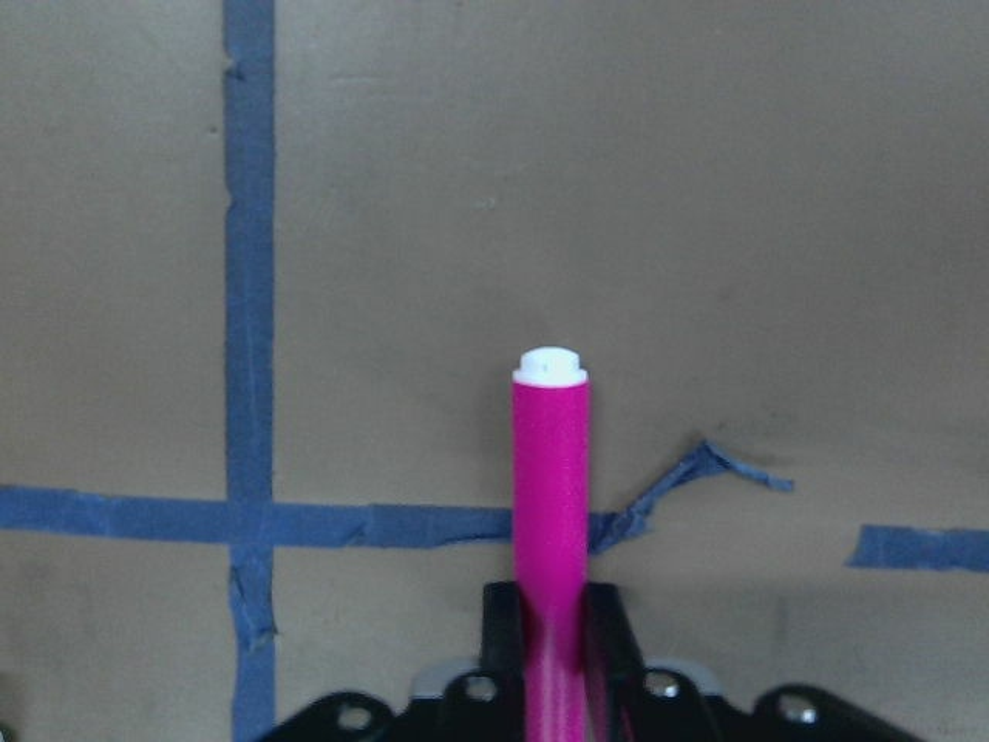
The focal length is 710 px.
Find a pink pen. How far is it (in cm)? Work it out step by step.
Position in the image: (550, 387)
Endpoints: (515, 544), (586, 544)
Size in the image = 586 − 515 = 71 px
Real size ≈ 1.5 cm
Depth = focal length × real size / size in the image = 710 × 1.5 / 71 = 15.0 cm
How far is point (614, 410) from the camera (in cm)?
15.5
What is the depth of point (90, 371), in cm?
15.3
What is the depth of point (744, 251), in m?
0.151
